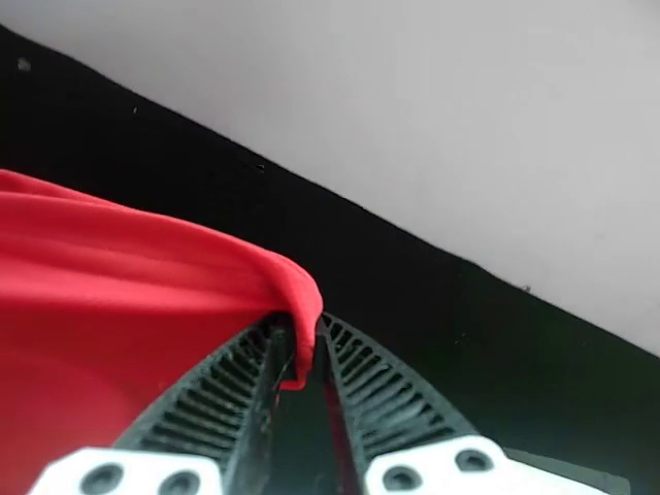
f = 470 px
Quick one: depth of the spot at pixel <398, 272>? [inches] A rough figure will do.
14 inches

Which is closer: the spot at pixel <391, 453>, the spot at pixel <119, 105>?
the spot at pixel <391, 453>

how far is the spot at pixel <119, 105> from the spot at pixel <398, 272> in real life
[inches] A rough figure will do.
10 inches

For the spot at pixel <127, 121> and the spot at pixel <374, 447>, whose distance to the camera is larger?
the spot at pixel <127, 121>

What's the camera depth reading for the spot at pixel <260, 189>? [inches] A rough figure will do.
14 inches

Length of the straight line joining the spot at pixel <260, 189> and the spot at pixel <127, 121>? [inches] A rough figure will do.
4 inches

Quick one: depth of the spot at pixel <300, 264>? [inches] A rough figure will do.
13 inches

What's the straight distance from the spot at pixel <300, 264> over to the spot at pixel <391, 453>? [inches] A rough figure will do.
10 inches

